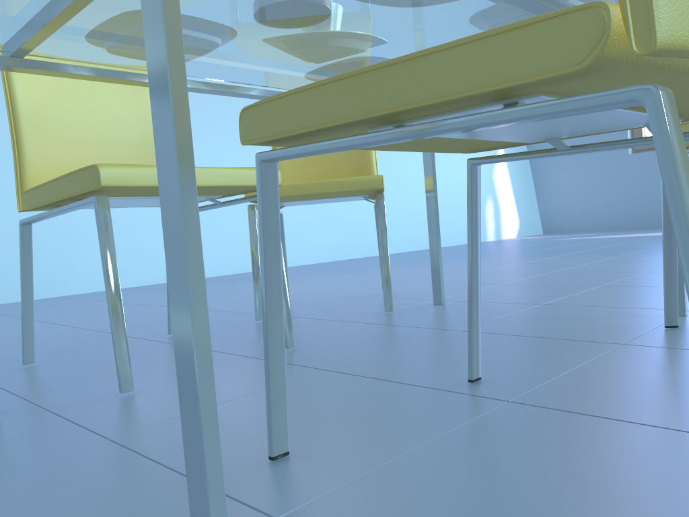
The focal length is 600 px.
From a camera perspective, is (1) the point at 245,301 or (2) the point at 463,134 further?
(1) the point at 245,301

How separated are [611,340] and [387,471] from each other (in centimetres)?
67

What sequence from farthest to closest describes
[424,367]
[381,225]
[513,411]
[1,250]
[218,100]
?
[218,100] → [1,250] → [381,225] → [424,367] → [513,411]

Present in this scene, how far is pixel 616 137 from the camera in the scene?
5.69 metres

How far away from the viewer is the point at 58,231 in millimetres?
3140

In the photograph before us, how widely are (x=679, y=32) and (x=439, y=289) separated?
4.56ft

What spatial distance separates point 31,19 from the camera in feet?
2.80

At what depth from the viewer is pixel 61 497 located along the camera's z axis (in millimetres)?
597

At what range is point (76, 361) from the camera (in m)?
1.30

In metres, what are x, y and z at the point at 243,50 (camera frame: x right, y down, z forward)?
(-0.18, -0.38, 1.08)

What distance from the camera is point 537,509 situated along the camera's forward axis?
494 millimetres

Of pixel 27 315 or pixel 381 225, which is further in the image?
pixel 381 225

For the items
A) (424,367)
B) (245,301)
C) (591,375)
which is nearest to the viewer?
(591,375)

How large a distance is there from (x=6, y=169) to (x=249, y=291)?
147 cm

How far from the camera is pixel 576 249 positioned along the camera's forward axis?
358 centimetres

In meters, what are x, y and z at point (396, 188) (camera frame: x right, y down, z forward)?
(0.42, -0.57, 4.84)

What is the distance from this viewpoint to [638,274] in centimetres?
208

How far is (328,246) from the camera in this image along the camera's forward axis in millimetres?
4356

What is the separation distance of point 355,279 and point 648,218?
3.98 m

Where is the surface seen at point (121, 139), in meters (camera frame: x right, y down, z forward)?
(-0.52, -0.28, 1.40)

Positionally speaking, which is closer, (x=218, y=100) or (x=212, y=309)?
(x=212, y=309)

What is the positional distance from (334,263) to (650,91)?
12.4 ft

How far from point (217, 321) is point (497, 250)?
2735 millimetres
